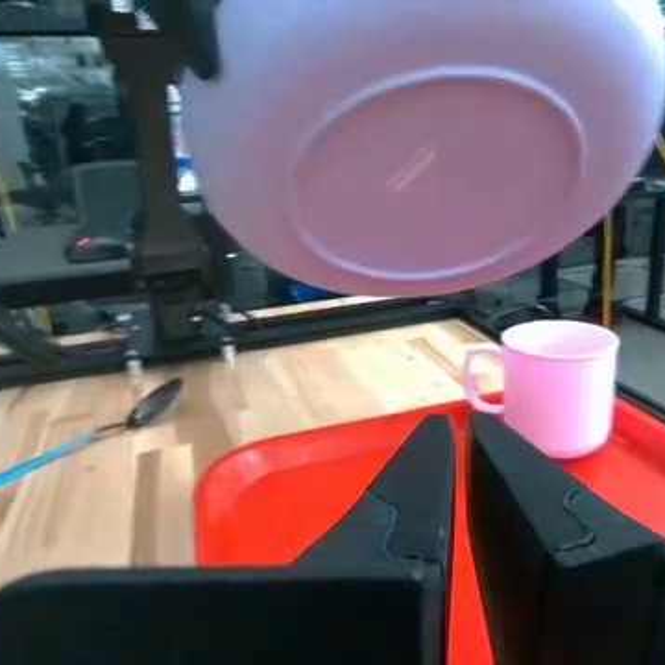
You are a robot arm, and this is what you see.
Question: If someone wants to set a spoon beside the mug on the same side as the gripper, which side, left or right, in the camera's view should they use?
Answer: Left

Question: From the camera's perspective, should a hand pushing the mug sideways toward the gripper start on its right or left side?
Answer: Right

